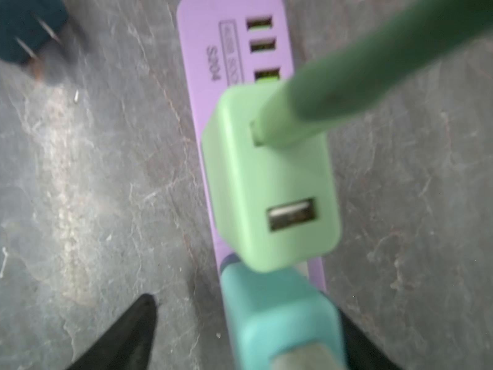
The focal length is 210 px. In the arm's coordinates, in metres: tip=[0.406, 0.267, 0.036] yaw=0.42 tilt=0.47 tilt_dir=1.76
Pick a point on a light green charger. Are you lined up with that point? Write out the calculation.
Light green charger: pixel (271, 179)
Going straight down, the gripper lands at: (222, 273)
Offset right in the picture ≈ 0.004 m
Offset up in the picture ≈ 0.052 m
Picture right, in the arm's axes = (cos(yaw), sin(yaw)) = (cos(0.42), sin(0.42)) = (0.913, 0.408)
Picture up, in the arm's axes = (-sin(yaw), cos(yaw)) = (-0.408, 0.913)
Move = offset right × picture right + offset up × picture up = 0.004 × (0.913, 0.408) + 0.052 × (-0.408, 0.913) = (-0.018, 0.049) m
New position = tip + move = (0.406, 0.267) + (-0.018, 0.049) = (0.388, 0.316) m
Length of the move = √((-0.018)² + 0.049²) = 0.052 m
Lined up (within 0.02 m)? 0.052 ≥ 0.02, so no
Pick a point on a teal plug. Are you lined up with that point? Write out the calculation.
Teal plug: pixel (277, 313)
Going straight down, the gripper lands at: (222, 273)
Offset right in the picture ≈ 0.006 m
Offset up in the picture ≈ 0.023 m (measured in the arm's xy plane; from this camera angle, the point appears below the landing spot)
Picture right, in the arm's axes = (cos(yaw), sin(yaw)) = (cos(0.42), sin(0.42)) = (0.913, 0.408)
Picture up, in the arm's axes = (-sin(yaw), cos(yaw)) = (-0.408, 0.913)
Move = offset right × picture right + offset up × picture up = 0.006 × (0.913, 0.408) + 0.023 × (-0.408, 0.913) = (-0.004, 0.023) m
New position = tip + move = (0.406, 0.267) + (-0.004, 0.023) = (0.402, 0.290) m
Length of the move = √((-0.004)² + 0.023²) = 0.023 m
Lined up (within 0.02 m)? 0.023 ≥ 0.02, so no
